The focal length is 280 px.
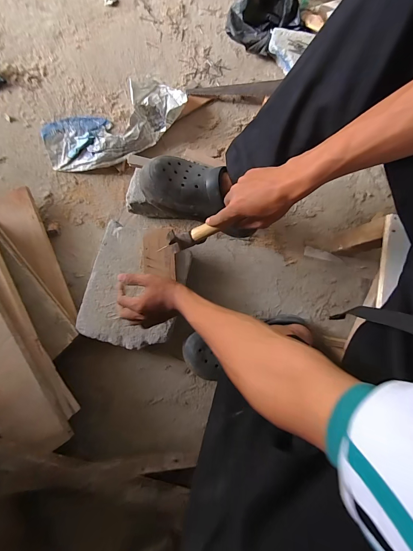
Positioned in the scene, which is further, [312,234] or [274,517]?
[312,234]

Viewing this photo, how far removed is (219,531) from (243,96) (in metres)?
0.825

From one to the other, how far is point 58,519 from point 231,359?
55.4 centimetres

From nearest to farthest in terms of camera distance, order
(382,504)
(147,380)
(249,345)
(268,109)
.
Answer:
(382,504) → (249,345) → (268,109) → (147,380)

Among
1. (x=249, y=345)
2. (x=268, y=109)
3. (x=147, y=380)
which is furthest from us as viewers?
(x=147, y=380)

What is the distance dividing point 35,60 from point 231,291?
2.722ft

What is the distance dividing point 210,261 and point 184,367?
9.76 inches

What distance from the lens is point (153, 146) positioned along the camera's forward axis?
2.224 ft

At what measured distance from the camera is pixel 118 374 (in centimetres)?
65.3

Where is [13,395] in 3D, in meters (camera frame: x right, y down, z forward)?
(-0.368, 0.219, 0.559)

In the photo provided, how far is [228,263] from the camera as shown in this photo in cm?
68.1

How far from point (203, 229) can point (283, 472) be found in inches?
13.33

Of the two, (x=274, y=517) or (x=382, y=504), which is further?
(x=274, y=517)

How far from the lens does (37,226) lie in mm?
643

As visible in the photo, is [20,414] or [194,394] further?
[194,394]

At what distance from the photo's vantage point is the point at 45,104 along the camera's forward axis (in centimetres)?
68.4

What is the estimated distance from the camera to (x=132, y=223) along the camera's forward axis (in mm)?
683

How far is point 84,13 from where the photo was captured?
710 mm

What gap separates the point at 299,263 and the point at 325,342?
18.1 centimetres

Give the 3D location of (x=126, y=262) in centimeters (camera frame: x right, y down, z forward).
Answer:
(-17.6, -3.5, 60.9)

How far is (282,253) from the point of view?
2.266 ft

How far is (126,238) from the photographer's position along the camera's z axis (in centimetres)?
61.4

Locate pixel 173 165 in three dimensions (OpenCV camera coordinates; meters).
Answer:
(-0.067, -0.222, 0.531)
